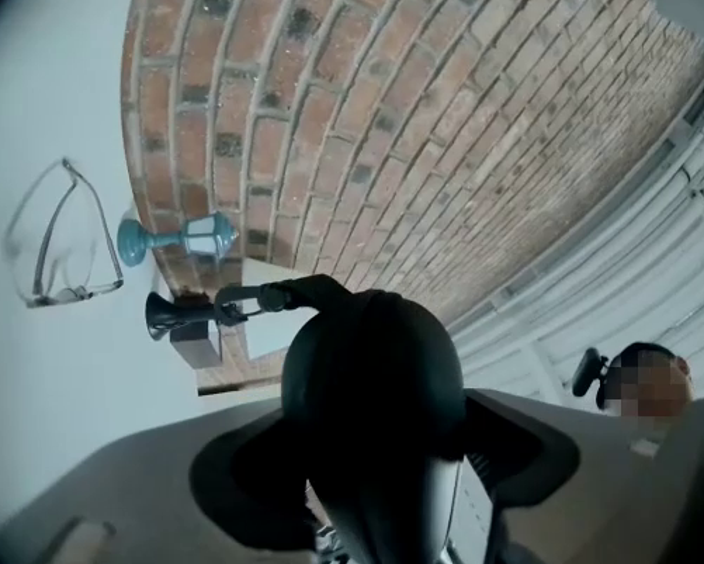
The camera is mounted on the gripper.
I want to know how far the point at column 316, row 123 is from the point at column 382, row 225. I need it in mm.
It's about 290 millimeters.
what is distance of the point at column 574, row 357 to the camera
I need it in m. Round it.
Its depth is about 1.07 meters.
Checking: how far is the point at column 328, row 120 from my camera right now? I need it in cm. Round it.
About 29 centimeters.
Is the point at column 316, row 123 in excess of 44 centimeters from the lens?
No
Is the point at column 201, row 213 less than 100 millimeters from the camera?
No
